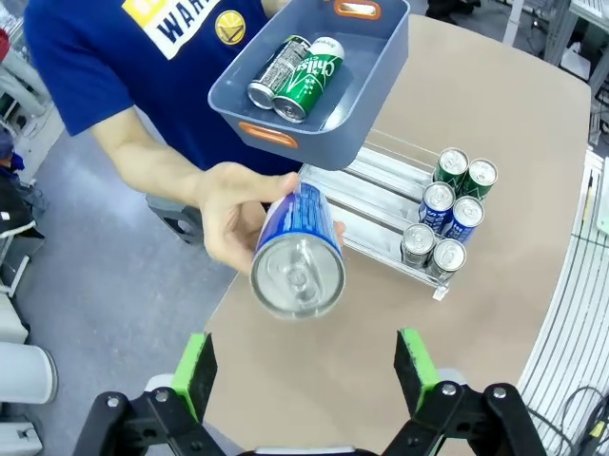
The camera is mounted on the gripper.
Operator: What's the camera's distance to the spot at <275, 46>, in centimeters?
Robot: 46.1 centimeters
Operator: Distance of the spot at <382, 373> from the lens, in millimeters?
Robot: 578 millimeters
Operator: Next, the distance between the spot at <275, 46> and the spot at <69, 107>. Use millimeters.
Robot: 318 millimeters
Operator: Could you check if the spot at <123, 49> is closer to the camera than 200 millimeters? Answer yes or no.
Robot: no
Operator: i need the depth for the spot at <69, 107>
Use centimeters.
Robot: 38.6 centimeters
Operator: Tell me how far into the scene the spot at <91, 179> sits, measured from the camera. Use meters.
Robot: 2.125 meters
